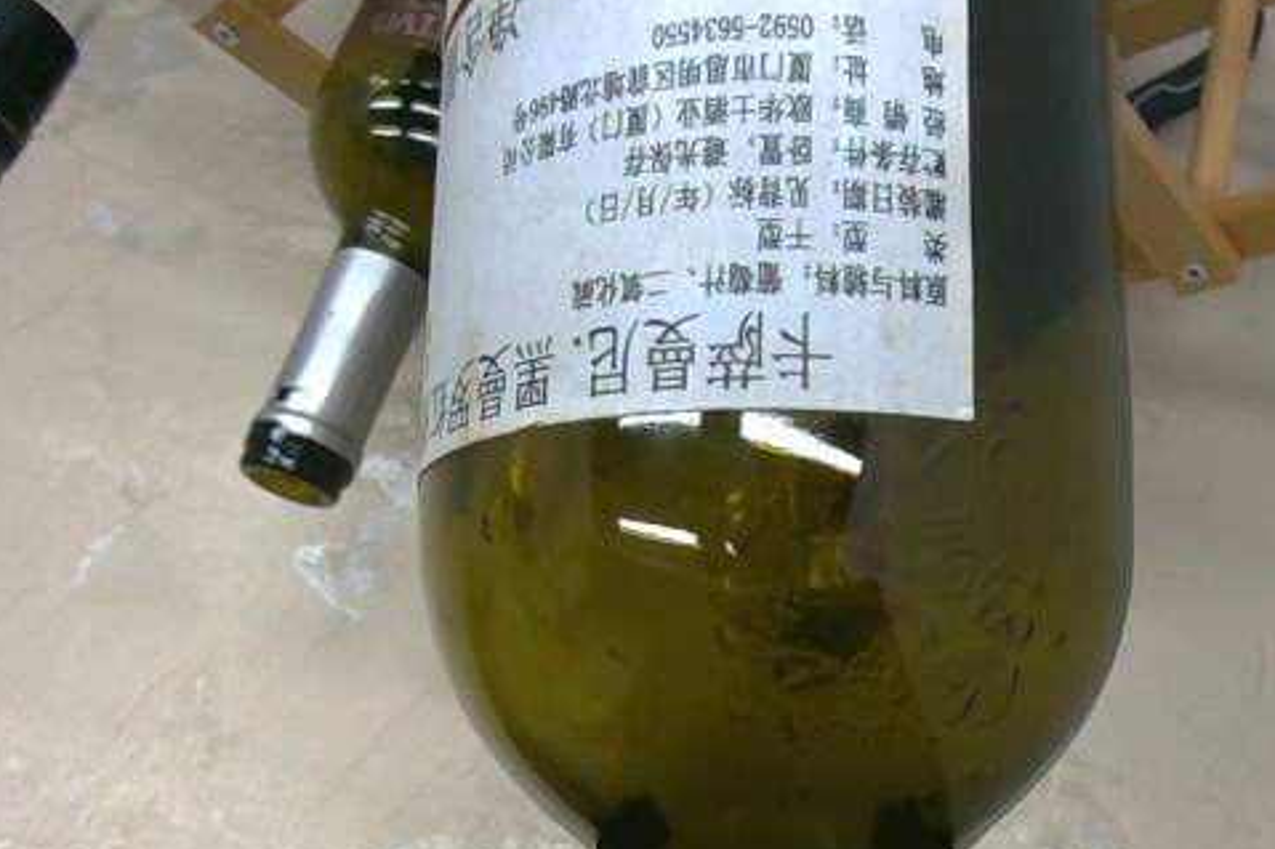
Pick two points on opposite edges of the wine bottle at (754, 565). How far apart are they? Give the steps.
Physical size ≈ 6.6 cm
Edges: (424, 565), (1127, 565)
Size in pixels = 1127 − 424 = 703 px
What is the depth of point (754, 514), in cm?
9.2
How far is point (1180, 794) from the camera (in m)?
0.38
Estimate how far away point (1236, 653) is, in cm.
39.2
